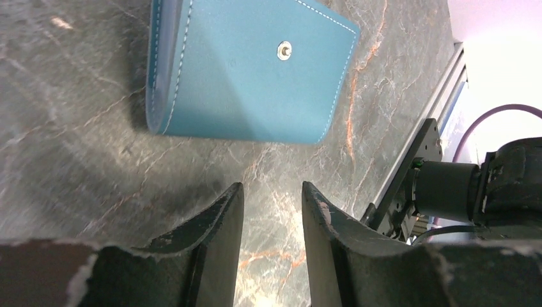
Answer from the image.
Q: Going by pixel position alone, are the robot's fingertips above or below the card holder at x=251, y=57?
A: below
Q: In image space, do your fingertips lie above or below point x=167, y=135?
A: below
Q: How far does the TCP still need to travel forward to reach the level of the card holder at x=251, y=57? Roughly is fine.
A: 3 centimeters
